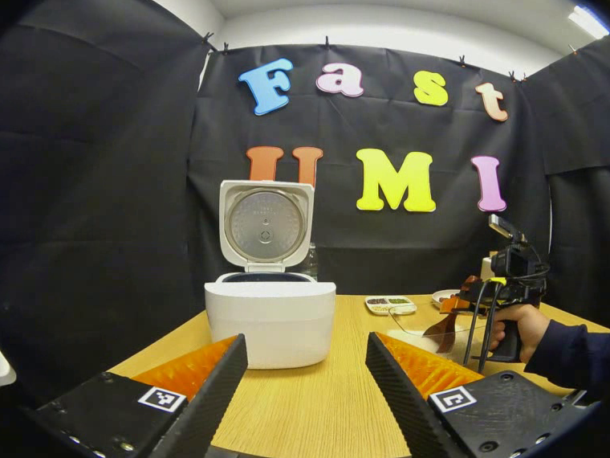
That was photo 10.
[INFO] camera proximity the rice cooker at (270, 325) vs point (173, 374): Point (173, 374).
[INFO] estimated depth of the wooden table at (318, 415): 27.8 cm.
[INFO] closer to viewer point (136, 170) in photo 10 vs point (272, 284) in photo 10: Point (272, 284) in photo 10.
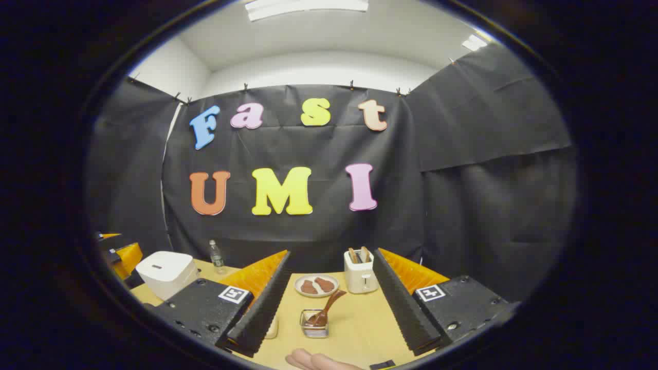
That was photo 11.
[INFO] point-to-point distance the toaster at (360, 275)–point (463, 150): 85.4 cm.
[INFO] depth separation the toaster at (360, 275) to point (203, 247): 23.8 cm.
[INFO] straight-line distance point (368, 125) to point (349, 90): 39.1 cm.
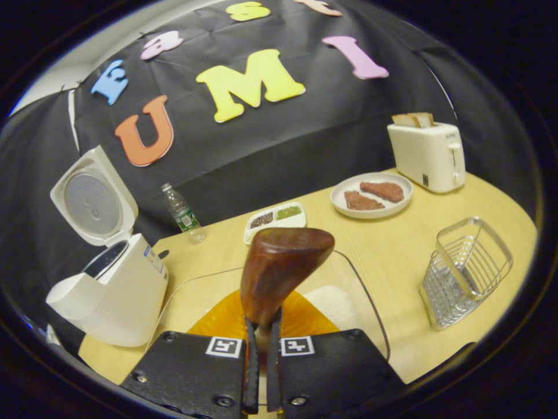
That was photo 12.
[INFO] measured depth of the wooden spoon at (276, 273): 7.5 cm.
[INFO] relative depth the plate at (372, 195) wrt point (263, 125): -16.0 cm.
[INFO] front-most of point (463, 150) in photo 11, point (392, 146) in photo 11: Point (463, 150) in photo 11.
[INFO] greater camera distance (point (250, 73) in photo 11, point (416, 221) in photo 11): Point (250, 73) in photo 11.
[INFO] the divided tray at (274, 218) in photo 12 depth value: 51.1 cm.
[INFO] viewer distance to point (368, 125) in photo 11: 100.1 cm.
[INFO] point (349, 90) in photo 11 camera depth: 103.9 cm.
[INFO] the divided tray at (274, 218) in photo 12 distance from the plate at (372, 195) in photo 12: 27.4 cm.
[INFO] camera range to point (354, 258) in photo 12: 28.8 cm.
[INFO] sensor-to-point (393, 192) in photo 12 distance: 38.9 cm.
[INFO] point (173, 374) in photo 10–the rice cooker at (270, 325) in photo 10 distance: 31.2 cm.
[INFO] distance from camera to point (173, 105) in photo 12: 55.0 cm.
